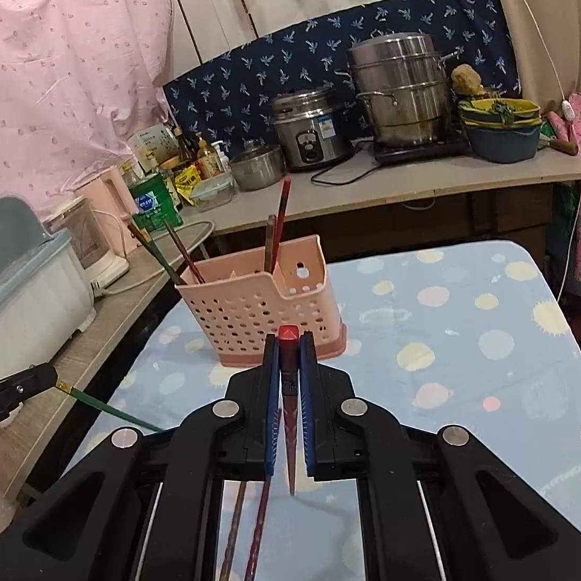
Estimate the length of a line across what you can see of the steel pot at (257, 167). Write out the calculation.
Actual size ~ 17.9 cm
Opposite edges: (232, 174), (284, 161)
Size in the image = sqrt((284 - 232)**2 + (174 - 161)**2) = 54 px
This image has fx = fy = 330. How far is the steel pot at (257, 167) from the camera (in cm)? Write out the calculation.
Depth = focal length * actual size / size in the image = 330 * 17.9 / 54 = 109.4 cm
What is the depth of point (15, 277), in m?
0.394
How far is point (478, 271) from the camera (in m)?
0.447
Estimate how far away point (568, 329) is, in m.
0.291
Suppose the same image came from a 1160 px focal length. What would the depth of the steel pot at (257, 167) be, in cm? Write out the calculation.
Depth = focal length * actual size / size in the image = 1160 * 17.9 / 54 = 384.5 cm
